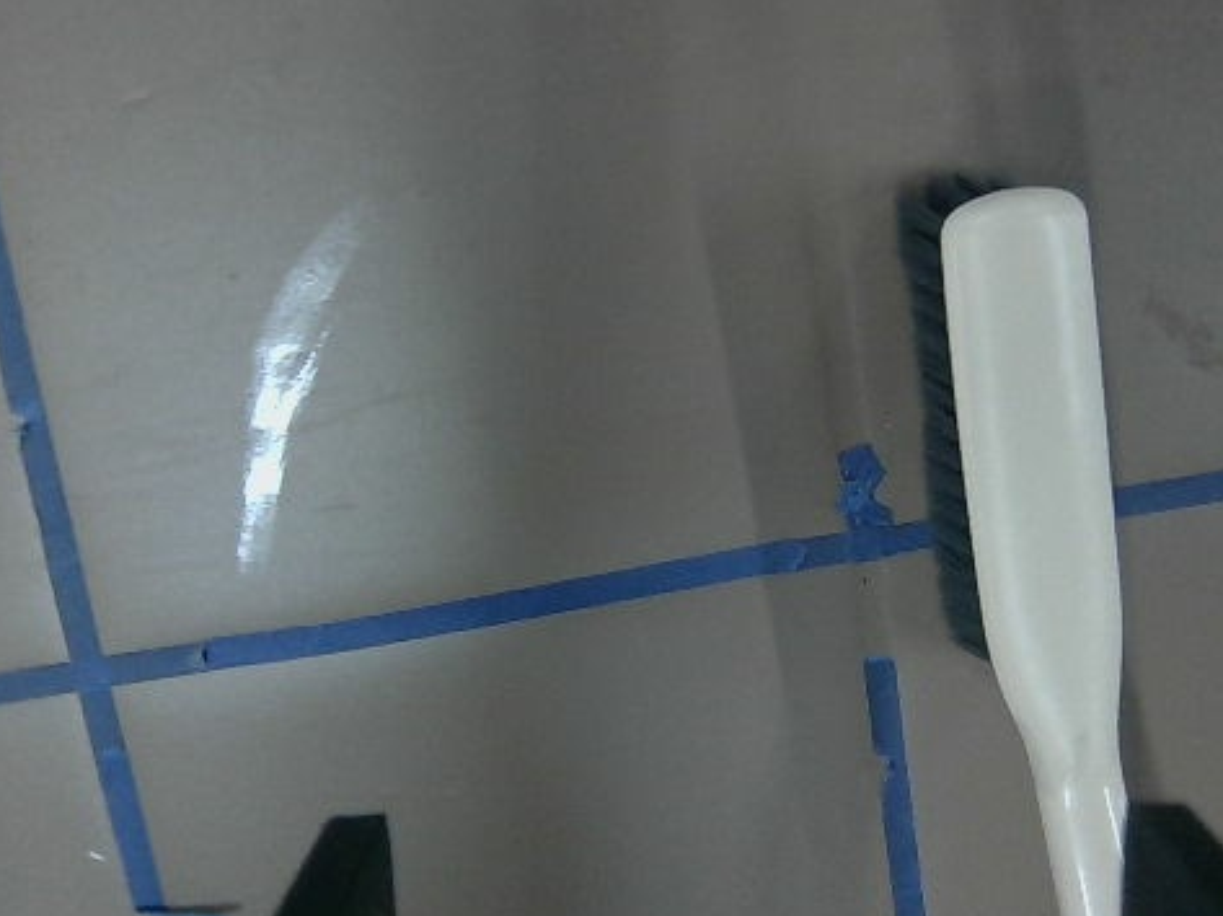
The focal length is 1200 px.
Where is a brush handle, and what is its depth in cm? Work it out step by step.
Location: (1020, 293)
Edge pixels: (983, 618), (1117, 605)
Span in pixels = √((1117 - 983)² + (618 - 605)²) = 135 px
Physical span ≈ 3.6 cm
Distance = focal length · physical span / span in pixels = 1200 · 3.6 / 135 = 32.0 cm
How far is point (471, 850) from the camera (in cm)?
38.2
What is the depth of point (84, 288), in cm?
34.8
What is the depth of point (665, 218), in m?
0.35
